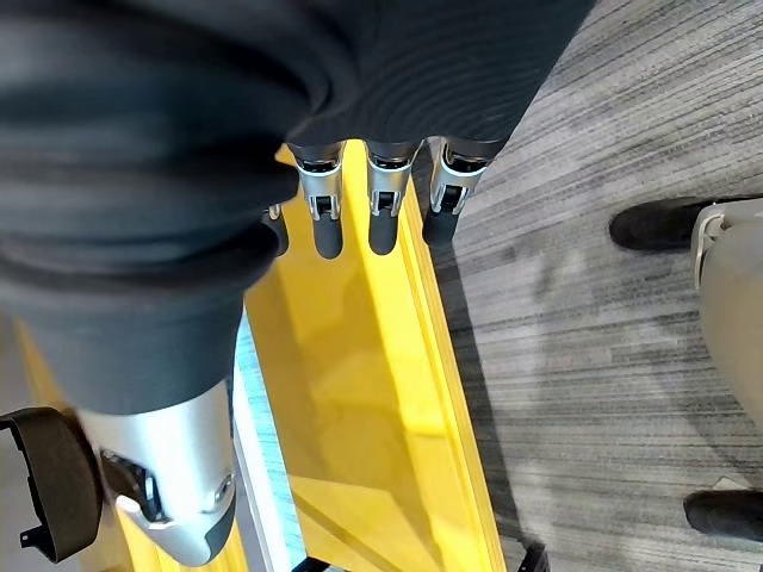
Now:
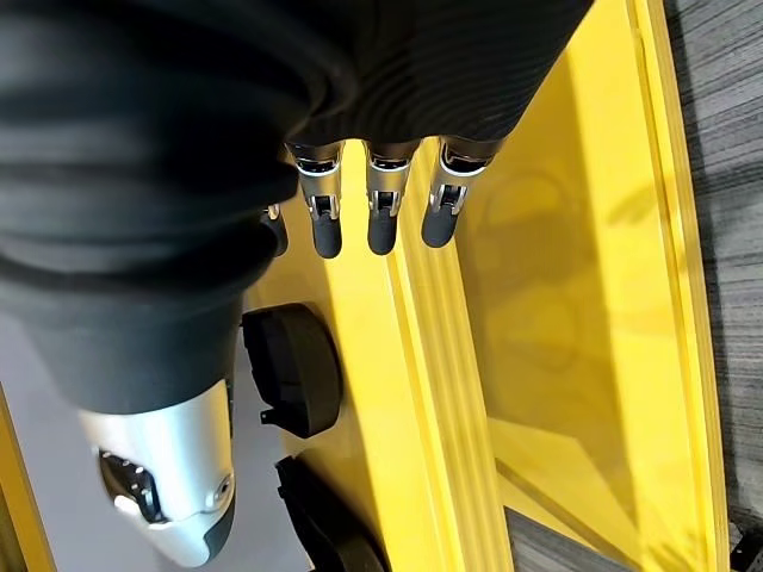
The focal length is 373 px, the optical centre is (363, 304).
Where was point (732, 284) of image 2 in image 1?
[484, 345]
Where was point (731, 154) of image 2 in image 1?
[470, 248]
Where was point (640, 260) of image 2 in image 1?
[408, 333]
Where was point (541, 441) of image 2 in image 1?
[364, 500]
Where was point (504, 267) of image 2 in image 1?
[320, 339]
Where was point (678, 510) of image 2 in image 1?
[462, 545]
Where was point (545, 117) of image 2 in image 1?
hidden
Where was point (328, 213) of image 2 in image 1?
on the gripper
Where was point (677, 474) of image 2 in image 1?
[456, 512]
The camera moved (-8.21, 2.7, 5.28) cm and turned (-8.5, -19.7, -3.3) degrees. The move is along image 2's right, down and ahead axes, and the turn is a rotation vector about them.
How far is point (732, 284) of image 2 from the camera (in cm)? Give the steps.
In image 1: (484, 345)
Lens distortion: small
With the camera's turn undone = (484, 345) rotated by (8.5, 19.7, 3.3) degrees = (648, 304)
Shift in x = 648 - 732 = -84 px
Pixels from centre = 648 - 363 = 285 px
Depth = (focal length * move right - pixels from centre * move ahead) / shift = (373 * (-8.21) - 285 * 5.28) / (-84) = (-3062.33 - 1504.8) / (-84) = -4567.13 / (-84) = 54.4 cm
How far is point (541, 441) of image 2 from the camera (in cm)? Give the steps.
In image 1: (364, 500)
Lens distortion: small
With the camera's turn undone = (364, 500) rotated by (8.5, 19.7, 3.3) degrees = (483, 446)
Shift in x = 483 - 541 = -58 px
Pixels from centre = 483 - 363 = 120 px
Depth = (focal length * move right - pixels from centre * move ahead) / shift = (373 * (-8.21) - 120 * 5.28) / (-58) = (-3062.33 - 633.6) / (-58) = -3695.93 / (-58) = 63.7 cm
